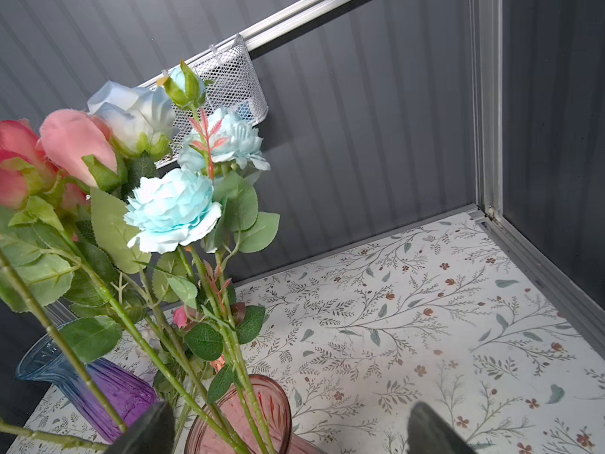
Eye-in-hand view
Query: If someone wants the gripper to touch the pink rose @ x=75, y=134, which way, right or left, should they move it in the camera's view?
Result: Left
Query: When packing items in order from the camera's right side to its left side, would the gripper be packed before the pink rose @ x=75, y=134?
Result: Yes
